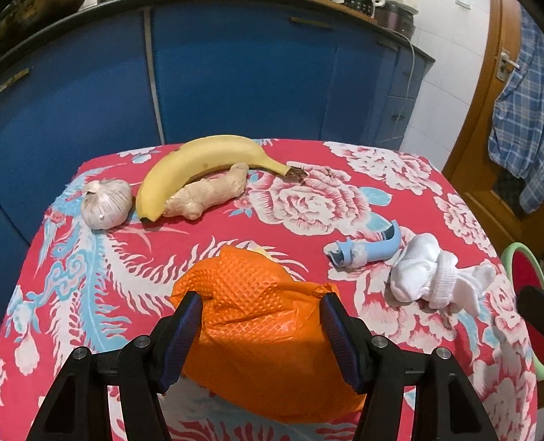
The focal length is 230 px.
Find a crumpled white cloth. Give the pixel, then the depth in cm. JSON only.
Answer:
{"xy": [433, 275], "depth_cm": 13.0}

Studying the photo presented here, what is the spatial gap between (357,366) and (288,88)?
575 millimetres

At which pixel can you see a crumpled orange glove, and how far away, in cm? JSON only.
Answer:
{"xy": [265, 335], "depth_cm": 9.2}

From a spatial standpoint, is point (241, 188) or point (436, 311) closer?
point (436, 311)

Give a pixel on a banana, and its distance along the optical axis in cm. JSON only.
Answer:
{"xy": [202, 167], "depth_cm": 21.5}

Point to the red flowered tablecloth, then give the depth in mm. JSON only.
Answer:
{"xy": [305, 205], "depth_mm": 212}

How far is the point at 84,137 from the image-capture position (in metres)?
0.286

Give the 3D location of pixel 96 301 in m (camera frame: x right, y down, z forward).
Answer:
(-0.130, 0.058, 0.127)

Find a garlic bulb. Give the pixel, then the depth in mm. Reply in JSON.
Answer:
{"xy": [106, 203], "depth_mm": 156}

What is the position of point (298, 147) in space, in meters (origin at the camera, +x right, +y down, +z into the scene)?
(0.035, -0.094, 0.286)

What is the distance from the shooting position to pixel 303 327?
0.316ft

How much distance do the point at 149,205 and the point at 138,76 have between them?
297mm

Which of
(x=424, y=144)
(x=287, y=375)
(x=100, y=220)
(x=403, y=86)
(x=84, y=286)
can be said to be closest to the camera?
(x=287, y=375)

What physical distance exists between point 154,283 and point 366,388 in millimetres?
146

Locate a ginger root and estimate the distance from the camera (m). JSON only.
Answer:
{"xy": [205, 197], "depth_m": 0.186}

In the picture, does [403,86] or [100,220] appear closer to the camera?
[100,220]

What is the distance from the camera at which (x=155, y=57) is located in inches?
11.21

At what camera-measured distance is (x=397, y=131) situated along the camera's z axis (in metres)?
1.024

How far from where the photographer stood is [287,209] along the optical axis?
206 millimetres

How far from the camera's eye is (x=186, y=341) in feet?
0.272

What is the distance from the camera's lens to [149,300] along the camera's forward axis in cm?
13.5

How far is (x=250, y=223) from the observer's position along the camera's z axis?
19.0 cm

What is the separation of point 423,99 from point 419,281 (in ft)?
4.205
